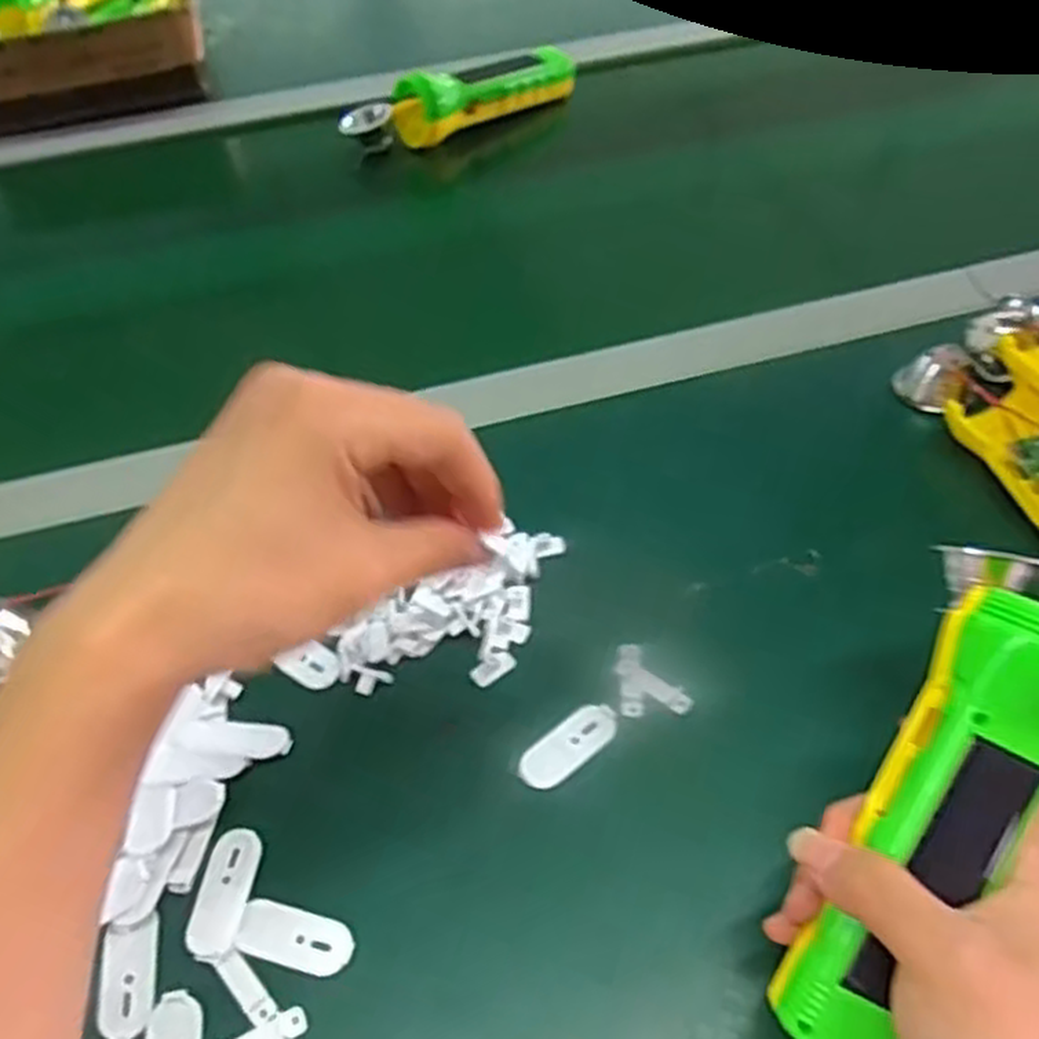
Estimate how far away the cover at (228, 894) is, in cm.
35.7
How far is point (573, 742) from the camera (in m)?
0.391
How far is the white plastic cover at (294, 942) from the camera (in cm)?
35.0
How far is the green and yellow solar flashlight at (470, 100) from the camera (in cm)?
77.3
